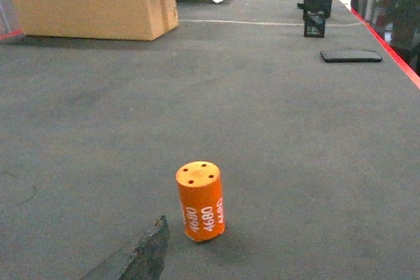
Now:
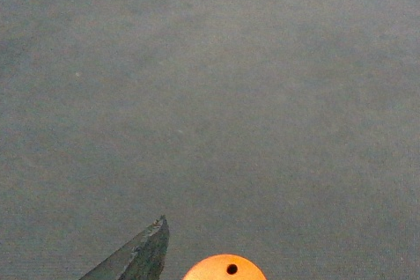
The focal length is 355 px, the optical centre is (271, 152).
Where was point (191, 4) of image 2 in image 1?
[210, 72]
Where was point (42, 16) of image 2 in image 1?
[110, 78]
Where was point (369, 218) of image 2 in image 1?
[299, 181]
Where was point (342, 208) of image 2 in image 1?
[283, 176]
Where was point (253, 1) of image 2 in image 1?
[254, 71]
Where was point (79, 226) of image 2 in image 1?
[128, 178]
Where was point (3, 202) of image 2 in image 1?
[86, 166]
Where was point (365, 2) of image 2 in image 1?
[337, 72]
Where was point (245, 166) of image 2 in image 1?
[228, 156]
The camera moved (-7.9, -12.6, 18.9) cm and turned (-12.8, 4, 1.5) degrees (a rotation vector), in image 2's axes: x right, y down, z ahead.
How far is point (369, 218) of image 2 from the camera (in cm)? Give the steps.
In image 1: (299, 181)
Lens distortion: small
Without the rotation = (299, 181) rotated by (12.8, -4, -1.5) degrees = (274, 101)
Disparity in y = 101 − 218 = -117 px
Pixels from centre = 101 − 152 = -51 px
Depth = (focal length × move down − pixels from centre × move ahead) ÷ disparity = (355 × (-12.6) − (-51) × 18.9) ÷ (-117) = (-4473 − (-963.9)) ÷ (-117) = -3509.1 ÷ (-117) = 30.0 cm
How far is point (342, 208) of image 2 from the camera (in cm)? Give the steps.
In image 1: (283, 176)
Lens distortion: small
Without the rotation = (283, 176) rotated by (12.8, -4, -1.5) degrees = (258, 96)
Disparity in y = 96 − 208 = -112 px
Pixels from centre = 96 − 152 = -56 px
Depth = (focal length × move down − pixels from centre × move ahead) ÷ disparity = (355 × (-12.6) − (-56) × 18.9) ÷ (-112) = (-4473 − (-1058.4)) ÷ (-112) = -3414.6 ÷ (-112) = 30.5 cm
